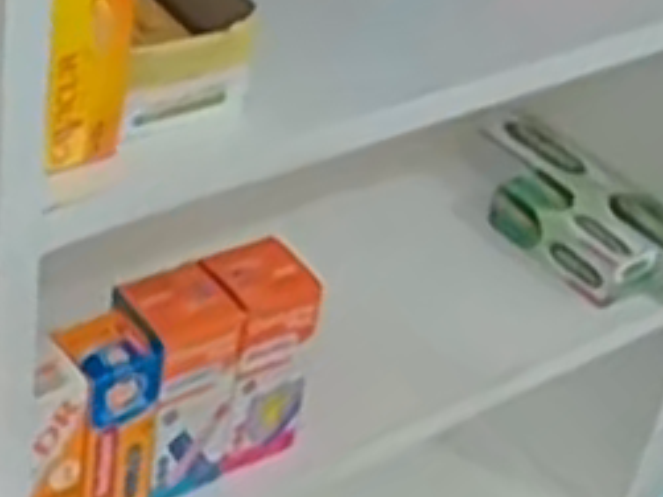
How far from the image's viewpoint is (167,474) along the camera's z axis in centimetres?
71.3

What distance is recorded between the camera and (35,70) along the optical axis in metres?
0.497

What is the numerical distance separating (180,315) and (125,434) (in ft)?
0.199

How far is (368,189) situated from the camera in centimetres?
96.5

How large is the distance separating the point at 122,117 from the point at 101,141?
0.013 metres

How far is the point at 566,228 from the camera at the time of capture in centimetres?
91.5

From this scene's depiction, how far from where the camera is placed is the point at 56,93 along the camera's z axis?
54.1cm

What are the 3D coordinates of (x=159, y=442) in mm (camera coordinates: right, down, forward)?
(-81, 91, 694)

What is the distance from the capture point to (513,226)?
934 mm

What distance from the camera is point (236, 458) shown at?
0.741 meters

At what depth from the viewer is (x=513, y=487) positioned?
1009 millimetres

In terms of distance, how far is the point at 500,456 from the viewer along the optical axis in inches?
42.43

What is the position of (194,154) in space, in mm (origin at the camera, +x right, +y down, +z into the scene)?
(-57, -39, 610)

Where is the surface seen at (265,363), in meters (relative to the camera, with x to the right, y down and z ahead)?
(-0.032, 0.056, 0.719)
